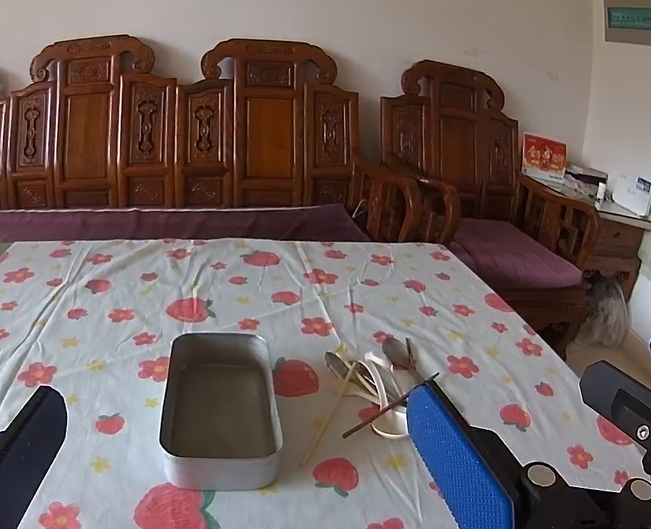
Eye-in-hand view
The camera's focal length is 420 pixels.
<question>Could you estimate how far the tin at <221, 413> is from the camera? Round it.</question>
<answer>0.47 metres</answer>
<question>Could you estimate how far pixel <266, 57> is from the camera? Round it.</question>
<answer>1.45 metres</answer>
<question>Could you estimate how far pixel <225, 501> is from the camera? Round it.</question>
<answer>0.36 metres</answer>
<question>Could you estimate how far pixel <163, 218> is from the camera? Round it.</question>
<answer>1.35 metres</answer>
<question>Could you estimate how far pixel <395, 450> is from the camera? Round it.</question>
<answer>0.46 metres</answer>
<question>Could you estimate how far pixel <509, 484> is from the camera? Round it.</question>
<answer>0.07 metres</answer>
